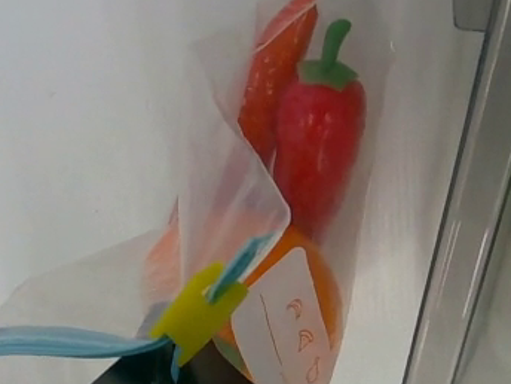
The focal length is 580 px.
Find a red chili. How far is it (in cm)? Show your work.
Location: (321, 113)
Opposite edges: (297, 228), (343, 19)
Size in the image = sqrt((343 - 297)**2 + (228 - 19)**2) = 214 px
Actual size ~ 9.3 cm
Depth = focal length * actual size / size in the image = 580 * 9.3 / 214 = 25.2 cm
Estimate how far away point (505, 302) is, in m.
0.257
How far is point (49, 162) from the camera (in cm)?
37.2
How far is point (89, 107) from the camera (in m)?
0.339
